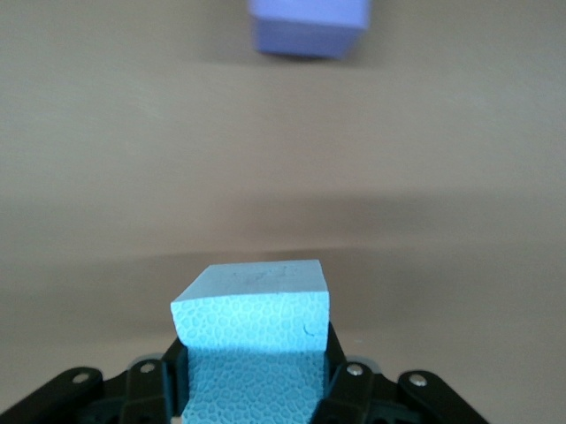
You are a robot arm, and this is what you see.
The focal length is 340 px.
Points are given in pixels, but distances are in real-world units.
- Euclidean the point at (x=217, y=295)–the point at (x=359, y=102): 0.183 m
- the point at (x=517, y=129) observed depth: 0.265 m
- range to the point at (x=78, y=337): 0.261 m
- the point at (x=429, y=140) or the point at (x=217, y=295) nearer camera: the point at (x=217, y=295)
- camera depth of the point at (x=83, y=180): 0.242 m
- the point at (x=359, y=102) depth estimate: 0.251 m
